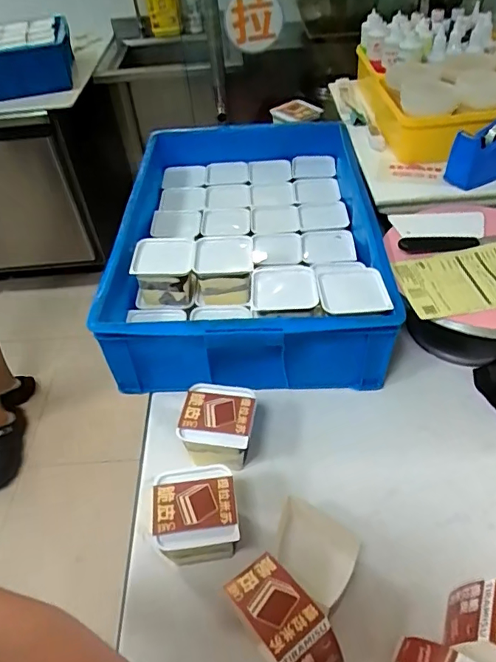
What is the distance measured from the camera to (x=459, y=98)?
95.2cm

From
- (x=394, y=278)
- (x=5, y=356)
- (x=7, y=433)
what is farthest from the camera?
(x=5, y=356)

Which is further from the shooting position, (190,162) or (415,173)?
(190,162)

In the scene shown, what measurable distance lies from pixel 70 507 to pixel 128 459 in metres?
0.271

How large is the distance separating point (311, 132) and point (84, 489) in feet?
4.496

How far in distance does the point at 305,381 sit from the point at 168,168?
62.5cm

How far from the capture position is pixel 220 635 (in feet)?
1.806

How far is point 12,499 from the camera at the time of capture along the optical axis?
1.748 metres

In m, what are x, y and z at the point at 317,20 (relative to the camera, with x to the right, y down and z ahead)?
(0.298, -1.324, 2.121)

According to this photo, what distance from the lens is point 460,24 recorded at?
3.561ft

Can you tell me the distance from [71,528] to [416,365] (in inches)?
55.99

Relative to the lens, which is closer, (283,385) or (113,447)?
(283,385)

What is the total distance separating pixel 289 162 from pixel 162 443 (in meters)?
0.687

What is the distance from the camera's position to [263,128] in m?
1.140

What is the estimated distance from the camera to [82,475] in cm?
174.1

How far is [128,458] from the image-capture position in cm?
171.2

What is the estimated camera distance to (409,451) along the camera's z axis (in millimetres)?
692

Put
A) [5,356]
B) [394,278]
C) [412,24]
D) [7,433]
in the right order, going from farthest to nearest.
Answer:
[5,356]
[7,433]
[412,24]
[394,278]

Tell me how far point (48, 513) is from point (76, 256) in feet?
3.937

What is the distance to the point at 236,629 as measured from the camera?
549mm

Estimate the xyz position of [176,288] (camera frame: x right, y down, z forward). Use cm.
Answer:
(-11.3, -6.7, 79.0)

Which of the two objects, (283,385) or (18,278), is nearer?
(283,385)

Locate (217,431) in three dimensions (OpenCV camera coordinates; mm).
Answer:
(-39, 129, 636)
